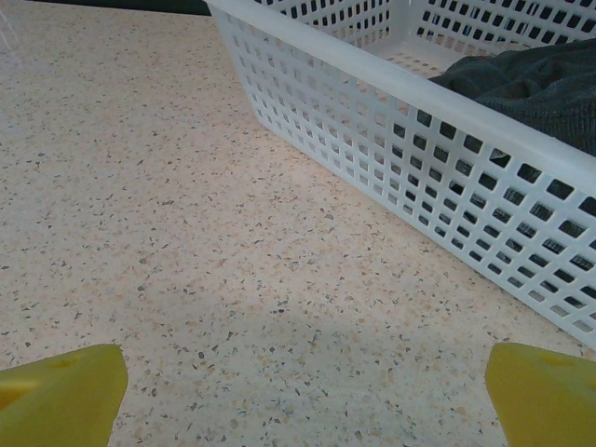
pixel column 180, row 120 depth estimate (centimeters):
28.5
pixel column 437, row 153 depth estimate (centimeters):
15.0
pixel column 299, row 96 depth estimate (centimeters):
19.8
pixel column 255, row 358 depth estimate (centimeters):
16.9
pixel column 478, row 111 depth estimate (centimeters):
11.6
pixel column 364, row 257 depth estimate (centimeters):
20.7
